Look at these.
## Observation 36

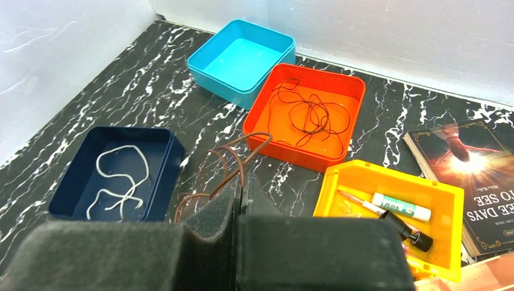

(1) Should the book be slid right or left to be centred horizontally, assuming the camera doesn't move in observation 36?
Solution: left
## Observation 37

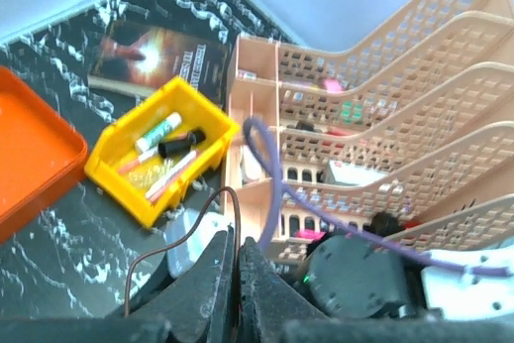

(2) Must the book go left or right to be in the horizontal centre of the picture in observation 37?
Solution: right
